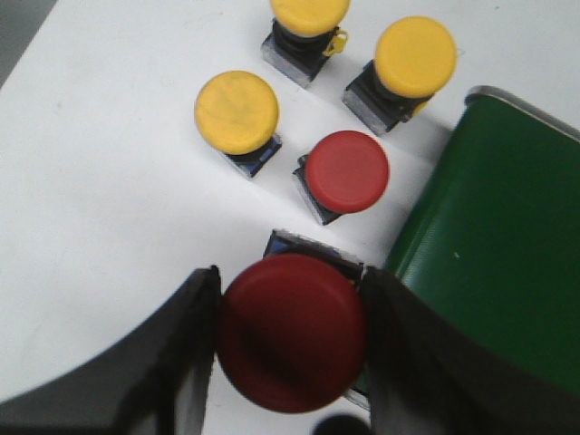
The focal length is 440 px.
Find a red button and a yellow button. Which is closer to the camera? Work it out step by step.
Red button: pixel (293, 325), depth ≈ 11.2 cm
Yellow button: pixel (415, 54), depth ≈ 20.6 cm
Comparison: 11.2 < 20.6
Answer: red button
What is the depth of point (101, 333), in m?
0.258
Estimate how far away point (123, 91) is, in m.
0.272
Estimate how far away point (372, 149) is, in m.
0.200
